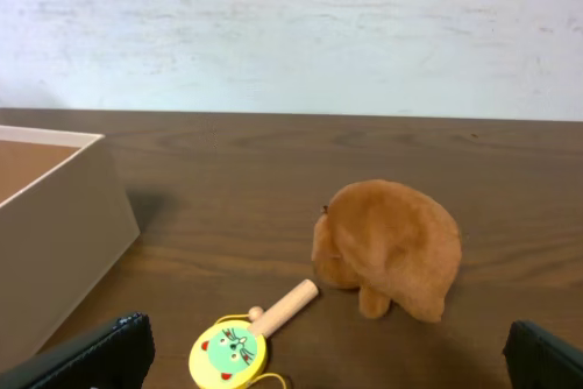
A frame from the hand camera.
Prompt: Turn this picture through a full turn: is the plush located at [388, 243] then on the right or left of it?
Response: Right.

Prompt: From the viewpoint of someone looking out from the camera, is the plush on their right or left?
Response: Right.

